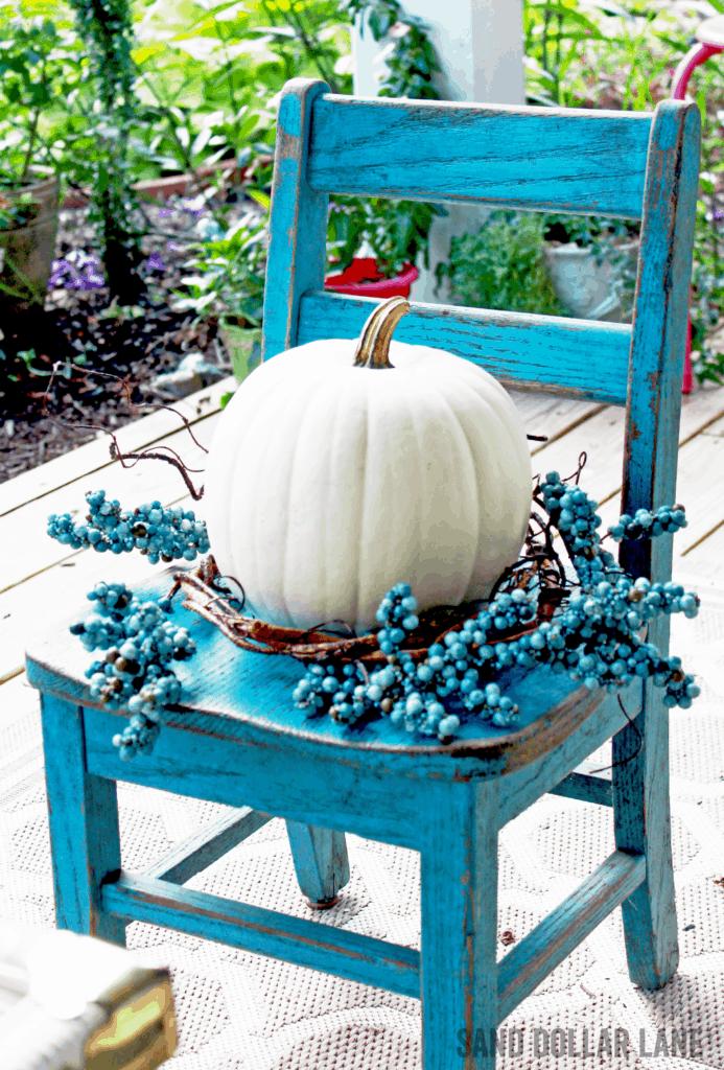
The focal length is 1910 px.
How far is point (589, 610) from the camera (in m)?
1.204
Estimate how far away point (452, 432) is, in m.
1.247
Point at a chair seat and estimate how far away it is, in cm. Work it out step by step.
Location: (275, 715)
Opposite edges: (27, 655), (561, 741)
Size in the image = √((561 - 27)² + (741 - 655)²) = 541 px
Real size ≈ 35.1 cm
Depth = focal length × real size / size in the image = 1910 × 35.1 / 541 = 123.9 cm
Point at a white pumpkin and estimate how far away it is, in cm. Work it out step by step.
Location: (365, 478)
Opposite edges: (208, 519), (526, 439)
Size in the image = √((526 - 208)² + (519 - 439)²) = 328 px
Real size ≈ 21.6 cm
Depth = focal length × real size / size in the image = 1910 × 21.6 / 328 = 125.8 cm
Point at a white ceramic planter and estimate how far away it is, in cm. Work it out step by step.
Location: (586, 281)
Opposite edges: (553, 247), (622, 320)
Size in the image = √((622 - 553)² + (320 - 247)²) = 100 px
Real size ≈ 16.2 cm
Depth = focal length × real size / size in the image = 1910 × 16.2 / 100 = 309.4 cm
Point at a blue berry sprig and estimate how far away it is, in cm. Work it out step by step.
Location: (517, 635)
Opposite edges: (303, 706), (678, 584)
Size in the image = √((678 - 303)² + (706 - 584)²) = 394 px
Real size ≈ 25.1 cm
Depth = focal length × real size / size in the image = 1910 × 25.1 / 394 = 121.7 cm
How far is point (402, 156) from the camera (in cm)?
148.6
